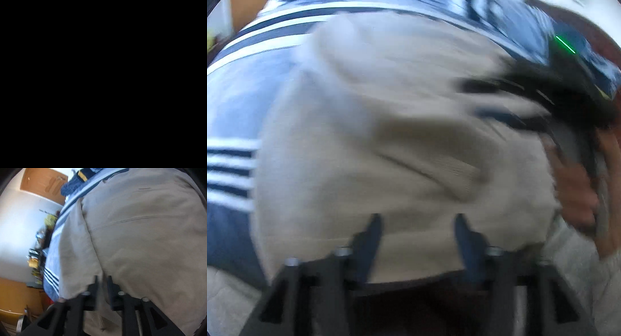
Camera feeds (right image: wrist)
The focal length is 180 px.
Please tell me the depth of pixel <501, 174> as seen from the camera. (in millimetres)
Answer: 181 millimetres
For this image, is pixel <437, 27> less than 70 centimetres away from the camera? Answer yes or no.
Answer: yes
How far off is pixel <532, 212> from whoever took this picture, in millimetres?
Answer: 189 millimetres
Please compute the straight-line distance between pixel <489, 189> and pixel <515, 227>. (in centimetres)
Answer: 6.9 centimetres
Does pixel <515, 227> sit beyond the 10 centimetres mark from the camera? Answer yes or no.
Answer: yes
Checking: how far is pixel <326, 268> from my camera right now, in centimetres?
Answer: 6.4 centimetres
